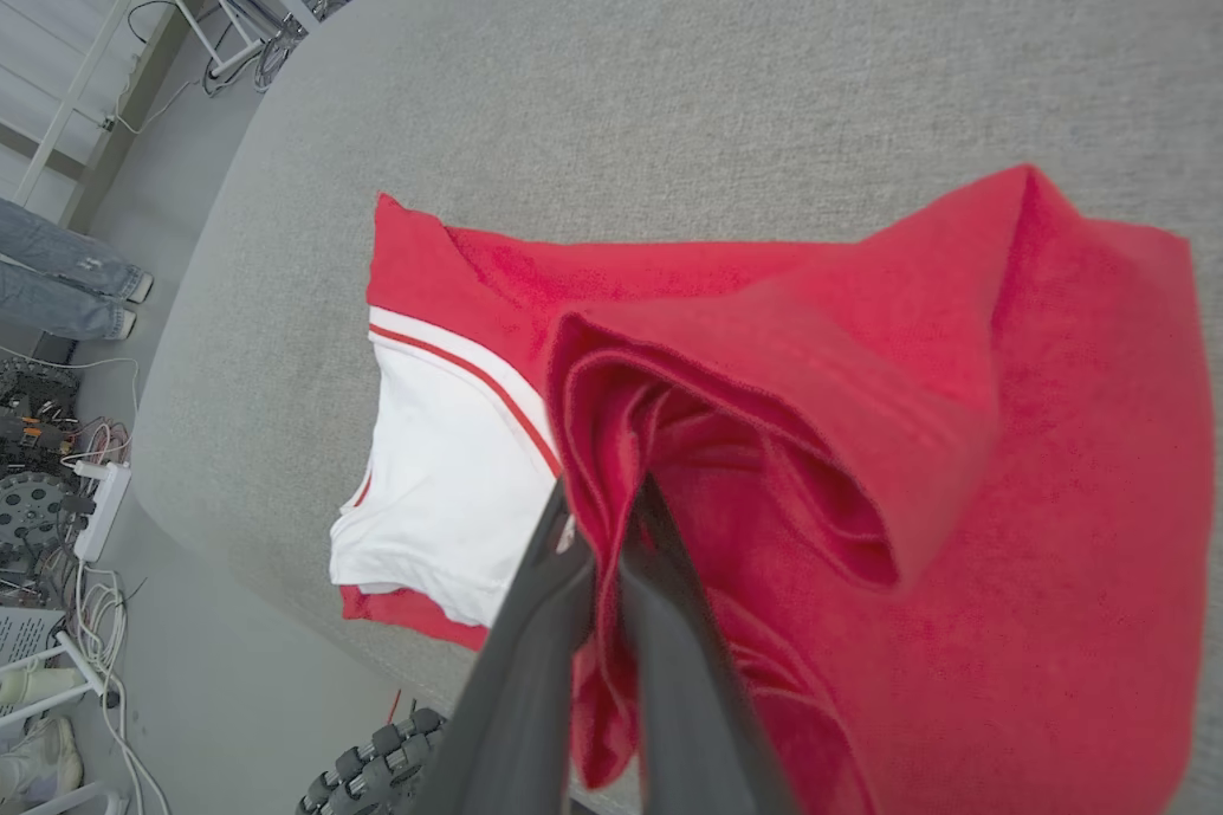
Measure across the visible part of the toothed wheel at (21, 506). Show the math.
Actual size ≈ 26.7 cm
Opposite edges: (10, 550), (31, 472)
Apparent size = sqrt((31 - 10)^2 + (550 - 472)^2) = 81 px
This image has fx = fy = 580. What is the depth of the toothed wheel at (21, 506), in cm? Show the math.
Depth = focal length * actual size / apparent size = 580 * 26.7 / 81 = 191.2 cm
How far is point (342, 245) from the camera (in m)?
0.363
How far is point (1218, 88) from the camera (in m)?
0.140
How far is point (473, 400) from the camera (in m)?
0.237
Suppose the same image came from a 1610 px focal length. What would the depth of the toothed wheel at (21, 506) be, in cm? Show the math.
Depth = focal length * actual size / apparent size = 1610 * 26.7 / 81 = 530.7 cm
